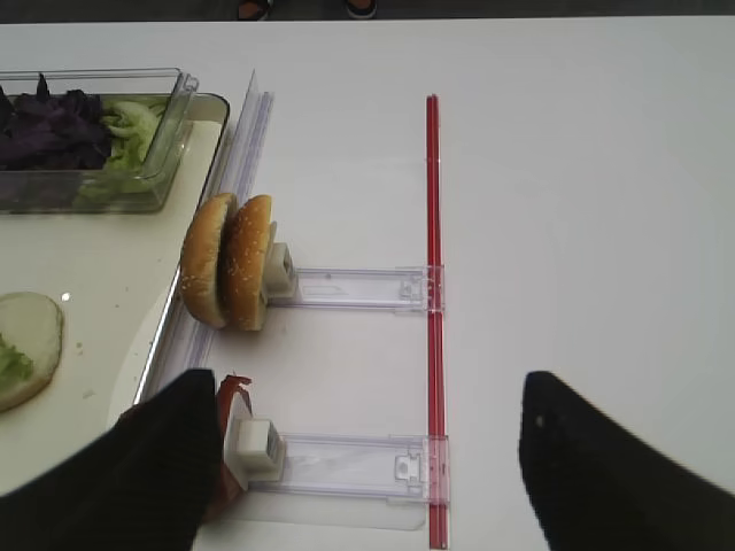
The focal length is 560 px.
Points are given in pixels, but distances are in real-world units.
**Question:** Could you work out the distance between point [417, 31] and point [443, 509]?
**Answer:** 49.3 cm

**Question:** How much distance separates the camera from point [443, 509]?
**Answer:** 32.2 cm

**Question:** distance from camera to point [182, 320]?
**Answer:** 40.3 cm

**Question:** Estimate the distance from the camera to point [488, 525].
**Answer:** 31.6 cm

